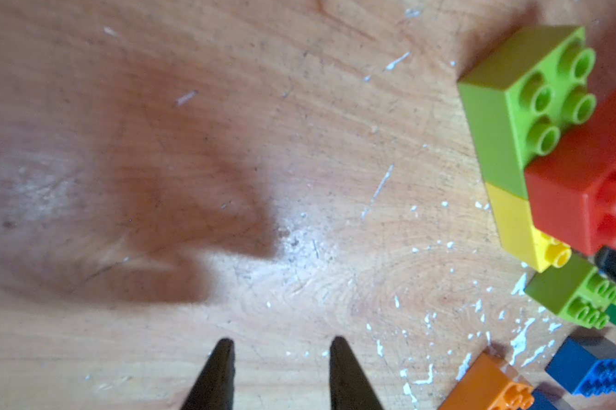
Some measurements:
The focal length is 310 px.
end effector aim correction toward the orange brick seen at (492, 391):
right by 12.4 cm; down by 9.7 cm
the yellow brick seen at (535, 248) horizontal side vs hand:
right
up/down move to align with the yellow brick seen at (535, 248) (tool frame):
up by 0.3 cm
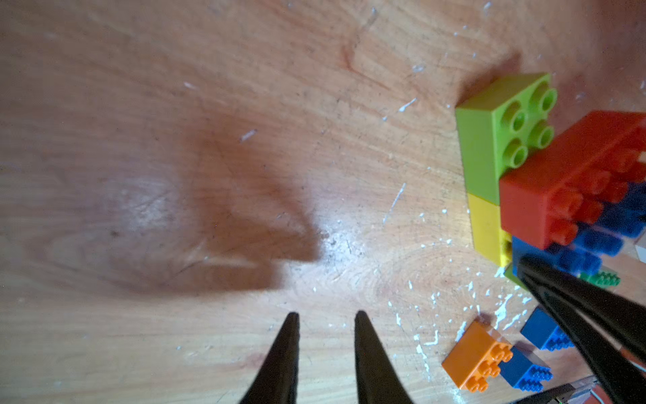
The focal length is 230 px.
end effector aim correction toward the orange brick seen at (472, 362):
right by 11.7 cm; down by 10.4 cm
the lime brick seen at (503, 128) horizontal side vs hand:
right
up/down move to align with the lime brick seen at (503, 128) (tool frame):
up by 6.8 cm
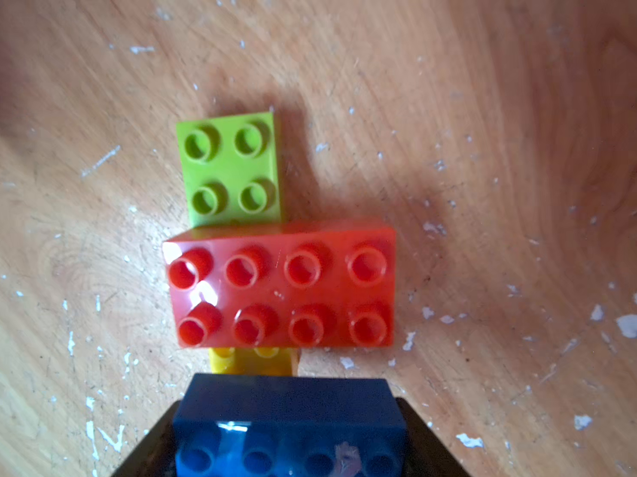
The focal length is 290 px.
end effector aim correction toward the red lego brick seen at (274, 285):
left by 0.5 cm; up by 4.5 cm
